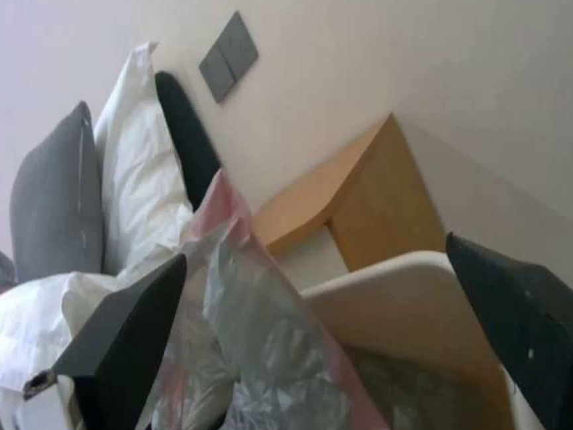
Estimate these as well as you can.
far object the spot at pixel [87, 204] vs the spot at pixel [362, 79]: the spot at pixel [87, 204]
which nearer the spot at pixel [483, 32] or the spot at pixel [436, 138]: the spot at pixel [483, 32]
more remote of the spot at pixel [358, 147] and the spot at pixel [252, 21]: the spot at pixel [252, 21]
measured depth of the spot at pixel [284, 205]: 64.4 cm
